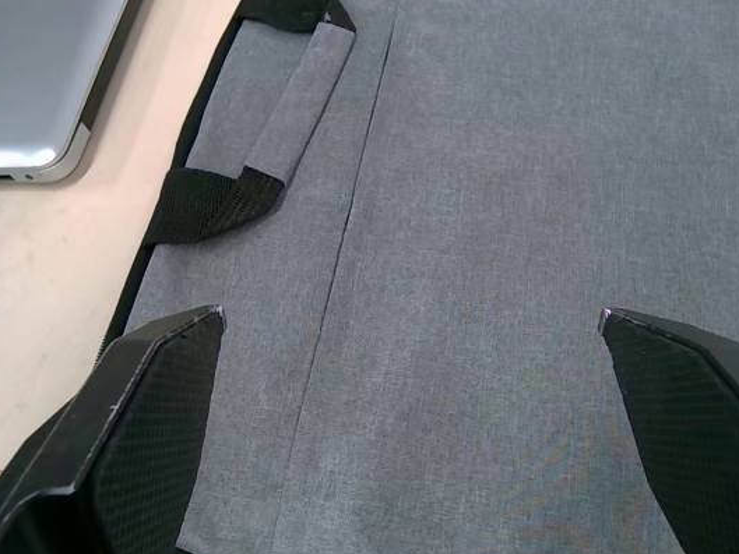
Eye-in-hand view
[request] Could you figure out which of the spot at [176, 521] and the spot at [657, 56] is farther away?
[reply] The spot at [657, 56]
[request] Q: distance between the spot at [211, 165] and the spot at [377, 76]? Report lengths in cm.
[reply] 9.3 cm
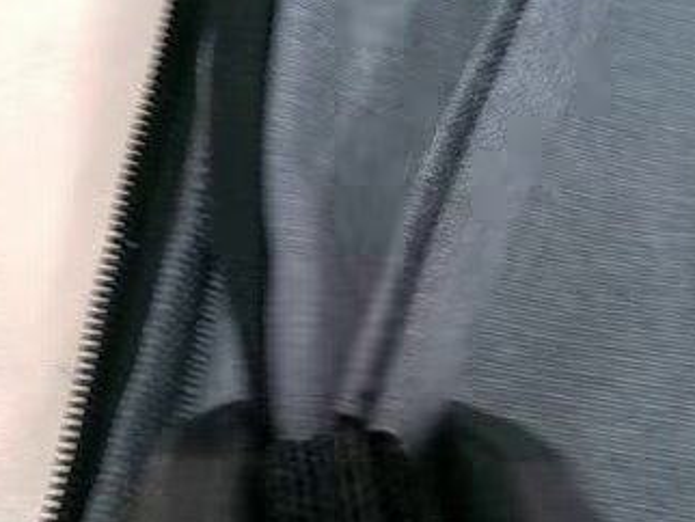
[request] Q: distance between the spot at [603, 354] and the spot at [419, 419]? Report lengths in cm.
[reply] 3.5 cm
